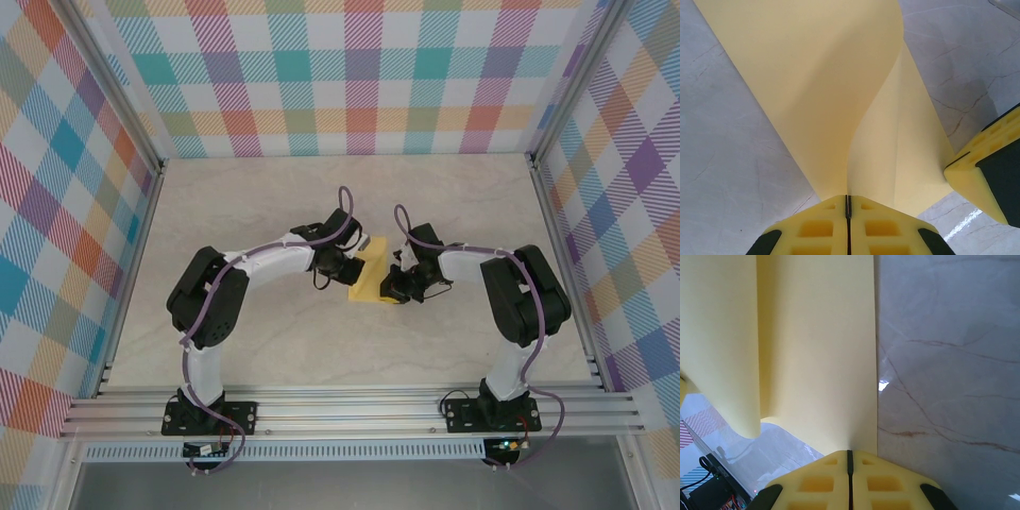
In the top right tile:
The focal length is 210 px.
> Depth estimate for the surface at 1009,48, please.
15.0 centimeters
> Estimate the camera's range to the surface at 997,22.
14.6 centimeters
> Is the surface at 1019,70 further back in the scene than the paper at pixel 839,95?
Yes
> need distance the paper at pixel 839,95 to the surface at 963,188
9.2 centimeters
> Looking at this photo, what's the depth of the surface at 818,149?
12.3 centimeters
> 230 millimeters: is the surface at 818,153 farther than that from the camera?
No
